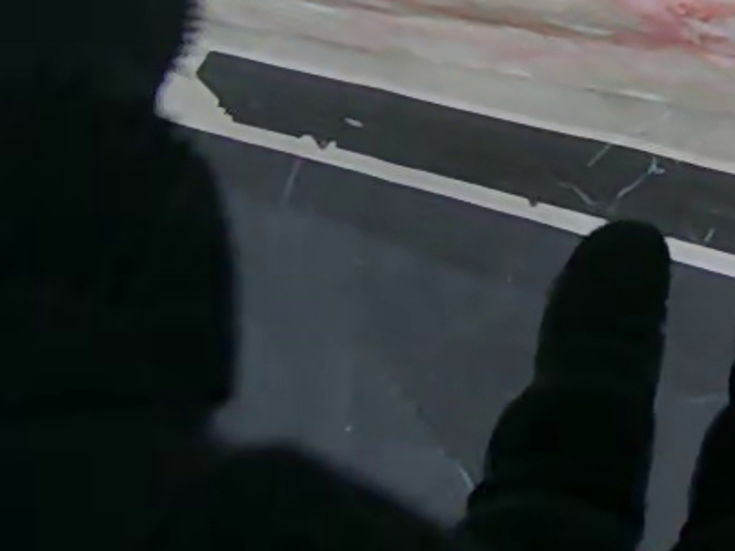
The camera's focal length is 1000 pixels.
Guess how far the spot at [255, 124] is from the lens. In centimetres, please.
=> 77.4 centimetres.
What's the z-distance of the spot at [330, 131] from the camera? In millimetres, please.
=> 735 millimetres.
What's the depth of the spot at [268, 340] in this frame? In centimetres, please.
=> 71.4 centimetres.
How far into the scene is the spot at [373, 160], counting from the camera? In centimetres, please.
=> 71.1 centimetres.
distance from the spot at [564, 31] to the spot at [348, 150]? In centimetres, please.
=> 28.7 centimetres.
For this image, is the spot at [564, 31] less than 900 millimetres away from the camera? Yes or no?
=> Yes.
